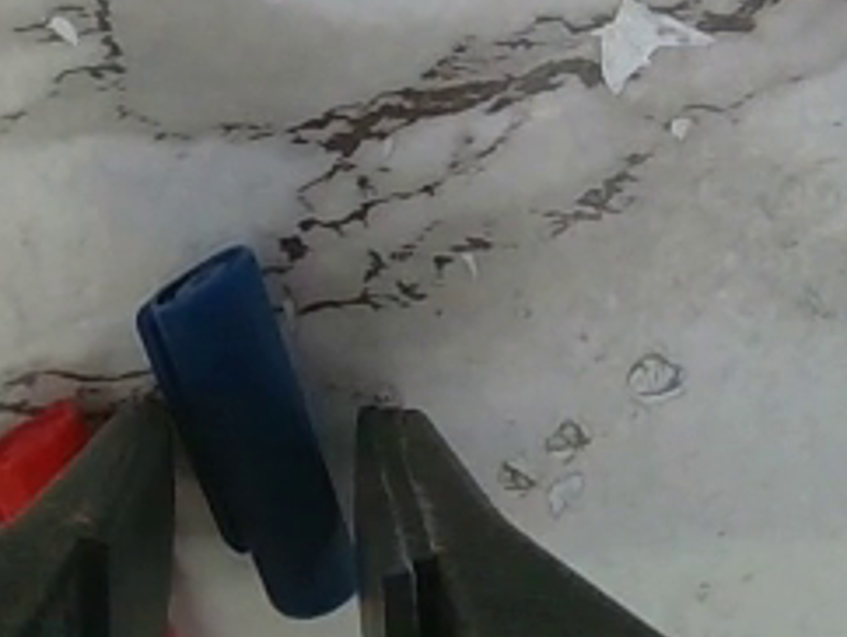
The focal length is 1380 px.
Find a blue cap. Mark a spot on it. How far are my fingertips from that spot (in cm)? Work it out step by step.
Where the fingertips would meet: pixel (265, 431), depth: about 14.9 cm
Blue cap: pixel (246, 425), depth: about 14.3 cm
Ahead = object depth - fingertip depth = 14.3 - 14.9 = -0.6 cm
Right of the fingertips: about -0.2 cm
Down from the fingertips: about -0.1 cm
Total distance = sqrt(ahead^2 + right^2 + down^2) = sqrt((-0.6)^2 + (-0.2)^2 + (-0.1)^2) = 0.6 cm
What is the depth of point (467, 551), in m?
0.101
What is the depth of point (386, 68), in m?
0.137
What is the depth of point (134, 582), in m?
0.115
